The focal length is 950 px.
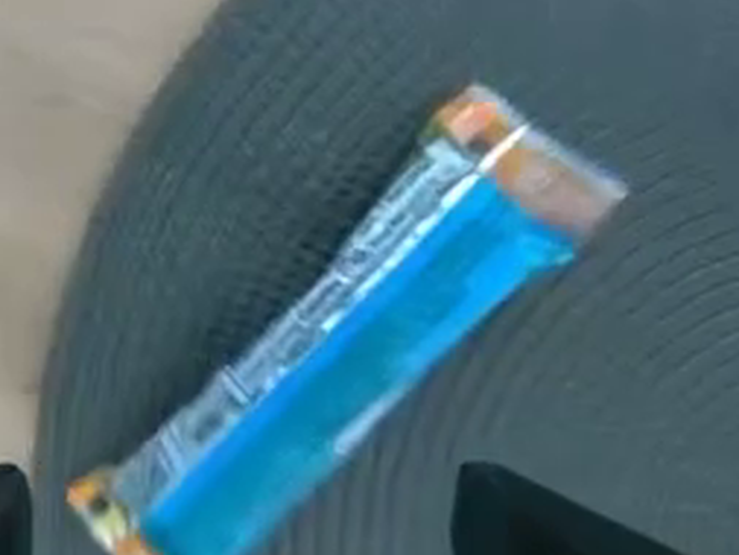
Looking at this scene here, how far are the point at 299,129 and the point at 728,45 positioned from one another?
9.4 cm

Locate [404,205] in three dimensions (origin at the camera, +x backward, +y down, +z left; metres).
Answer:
(-0.210, -0.015, -0.006)

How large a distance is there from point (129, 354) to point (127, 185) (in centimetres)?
4.0

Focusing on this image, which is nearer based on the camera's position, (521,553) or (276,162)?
(521,553)

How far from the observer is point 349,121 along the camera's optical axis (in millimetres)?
220

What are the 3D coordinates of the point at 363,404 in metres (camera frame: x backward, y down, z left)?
(-0.210, 0.028, 0.002)

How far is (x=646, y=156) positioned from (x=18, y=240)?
0.14 meters

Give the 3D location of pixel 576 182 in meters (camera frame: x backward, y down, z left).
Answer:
(-0.218, -0.020, -0.043)

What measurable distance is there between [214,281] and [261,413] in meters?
0.03

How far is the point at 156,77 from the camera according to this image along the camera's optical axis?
214 millimetres

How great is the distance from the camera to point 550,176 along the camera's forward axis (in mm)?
214

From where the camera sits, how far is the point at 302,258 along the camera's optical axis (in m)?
0.22

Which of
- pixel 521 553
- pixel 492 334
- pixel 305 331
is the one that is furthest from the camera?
pixel 492 334

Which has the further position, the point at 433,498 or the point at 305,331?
the point at 433,498

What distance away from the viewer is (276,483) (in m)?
0.21

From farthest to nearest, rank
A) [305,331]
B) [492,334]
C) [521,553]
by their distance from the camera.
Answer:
[492,334] > [305,331] > [521,553]

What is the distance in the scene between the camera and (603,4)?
0.736 feet

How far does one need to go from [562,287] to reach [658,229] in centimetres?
2.4

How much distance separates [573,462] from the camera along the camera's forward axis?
235 millimetres

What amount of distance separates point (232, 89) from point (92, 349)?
6.8 cm

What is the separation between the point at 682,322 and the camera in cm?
23.4

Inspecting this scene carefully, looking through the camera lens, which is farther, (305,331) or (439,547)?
(439,547)

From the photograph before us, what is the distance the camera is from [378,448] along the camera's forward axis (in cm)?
22.9
